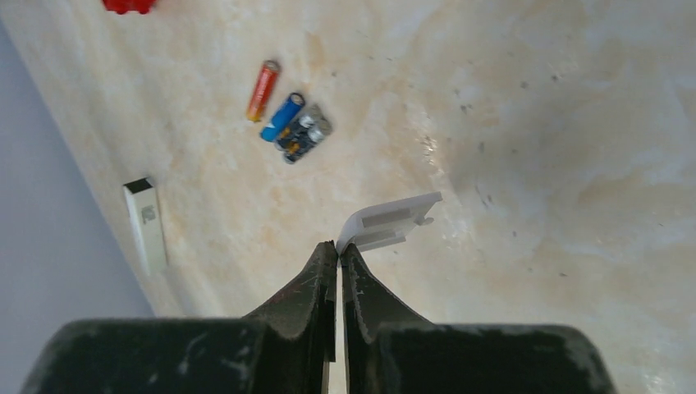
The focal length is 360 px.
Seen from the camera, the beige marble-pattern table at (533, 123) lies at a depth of 0.134 metres.
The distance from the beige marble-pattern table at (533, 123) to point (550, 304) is 0.082 metres.
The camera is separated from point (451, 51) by 0.144 metres.
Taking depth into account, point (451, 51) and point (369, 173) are 0.077 metres apart.
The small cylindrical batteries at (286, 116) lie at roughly 0.212 metres from the camera.
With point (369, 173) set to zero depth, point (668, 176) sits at -0.083 metres.
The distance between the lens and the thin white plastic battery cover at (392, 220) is 0.136 metres.
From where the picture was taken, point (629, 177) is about 0.121 metres away.
